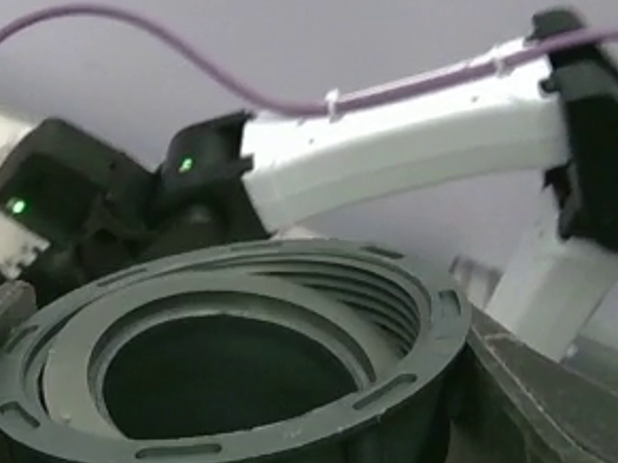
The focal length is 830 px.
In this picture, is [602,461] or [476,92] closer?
[602,461]

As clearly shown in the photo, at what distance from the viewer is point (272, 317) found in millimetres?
131

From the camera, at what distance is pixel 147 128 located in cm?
100.5

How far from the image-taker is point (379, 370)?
119 millimetres

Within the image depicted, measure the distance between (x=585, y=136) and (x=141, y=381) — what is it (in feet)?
1.202

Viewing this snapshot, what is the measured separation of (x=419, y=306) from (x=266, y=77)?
0.797m

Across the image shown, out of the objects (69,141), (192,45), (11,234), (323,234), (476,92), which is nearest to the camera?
(476,92)

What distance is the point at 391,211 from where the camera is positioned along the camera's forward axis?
965 mm

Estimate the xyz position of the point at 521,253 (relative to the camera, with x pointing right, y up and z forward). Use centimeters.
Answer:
(14.0, -1.4, 55.8)

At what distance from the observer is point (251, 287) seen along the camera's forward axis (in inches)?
5.28

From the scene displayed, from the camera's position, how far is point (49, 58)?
0.980m

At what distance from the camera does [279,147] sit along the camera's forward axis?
0.485 metres

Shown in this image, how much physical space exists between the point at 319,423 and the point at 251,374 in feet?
0.130

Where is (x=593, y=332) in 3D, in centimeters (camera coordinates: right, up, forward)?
(31.9, -11.3, 95.5)

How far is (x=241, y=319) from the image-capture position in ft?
0.430

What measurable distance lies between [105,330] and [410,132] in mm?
357

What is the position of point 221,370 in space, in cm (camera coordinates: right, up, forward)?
(-1.4, -2.2, 13.3)

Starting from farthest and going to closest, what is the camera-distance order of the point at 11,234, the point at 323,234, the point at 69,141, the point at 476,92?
the point at 323,234, the point at 11,234, the point at 69,141, the point at 476,92

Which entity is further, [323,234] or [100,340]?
[323,234]

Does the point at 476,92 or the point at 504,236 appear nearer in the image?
the point at 476,92

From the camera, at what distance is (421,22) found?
0.814 metres

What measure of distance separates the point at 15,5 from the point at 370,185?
642 mm

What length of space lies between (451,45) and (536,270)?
0.356 meters
